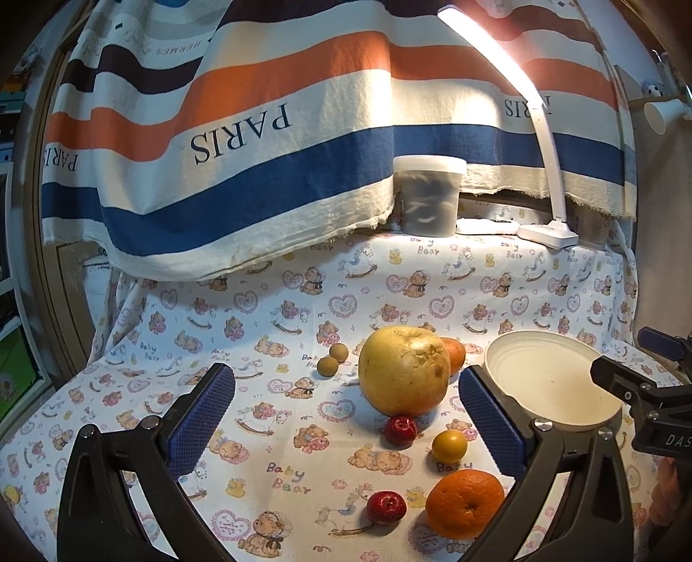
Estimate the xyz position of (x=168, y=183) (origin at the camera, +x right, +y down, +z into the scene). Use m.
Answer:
(-0.204, -0.123, 0.241)

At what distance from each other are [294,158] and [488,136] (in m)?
0.29

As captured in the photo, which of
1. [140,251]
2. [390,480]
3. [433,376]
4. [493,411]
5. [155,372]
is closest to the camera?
[493,411]

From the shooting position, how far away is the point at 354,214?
0.28 metres

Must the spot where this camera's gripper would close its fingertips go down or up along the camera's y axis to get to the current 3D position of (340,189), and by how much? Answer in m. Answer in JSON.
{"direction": "up", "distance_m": 0.141}

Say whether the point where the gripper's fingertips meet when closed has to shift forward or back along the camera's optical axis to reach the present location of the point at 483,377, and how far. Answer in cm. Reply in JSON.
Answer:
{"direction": "back", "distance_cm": 3.9}

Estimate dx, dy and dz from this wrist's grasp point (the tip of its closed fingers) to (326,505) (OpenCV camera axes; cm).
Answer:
(-1.2, 11.4, 0.8)

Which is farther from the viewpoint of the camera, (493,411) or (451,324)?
(451,324)

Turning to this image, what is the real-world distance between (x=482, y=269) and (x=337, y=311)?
0.20m

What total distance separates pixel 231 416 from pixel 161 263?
7.33 inches

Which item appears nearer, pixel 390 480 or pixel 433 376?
pixel 390 480

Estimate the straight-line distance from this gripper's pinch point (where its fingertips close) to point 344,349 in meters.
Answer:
0.19

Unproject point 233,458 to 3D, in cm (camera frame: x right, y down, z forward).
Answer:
(-9.1, 13.9, 17.2)

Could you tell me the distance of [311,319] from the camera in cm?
34.7

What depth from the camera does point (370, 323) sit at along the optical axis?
347mm

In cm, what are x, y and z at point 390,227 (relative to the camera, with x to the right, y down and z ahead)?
(6.7, -9.1, 38.2)

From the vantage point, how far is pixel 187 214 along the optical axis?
0.862 ft

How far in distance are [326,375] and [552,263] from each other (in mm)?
366

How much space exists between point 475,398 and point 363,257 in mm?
246

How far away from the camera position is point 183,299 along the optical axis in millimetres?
336

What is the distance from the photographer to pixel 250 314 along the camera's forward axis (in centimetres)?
34.5

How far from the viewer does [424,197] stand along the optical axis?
31.6 cm

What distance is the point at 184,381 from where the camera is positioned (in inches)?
10.76

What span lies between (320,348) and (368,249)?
14.1cm

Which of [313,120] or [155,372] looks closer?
[313,120]

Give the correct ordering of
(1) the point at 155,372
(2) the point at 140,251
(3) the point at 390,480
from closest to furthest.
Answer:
(3) the point at 390,480 → (2) the point at 140,251 → (1) the point at 155,372

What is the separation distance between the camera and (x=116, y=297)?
1.051ft
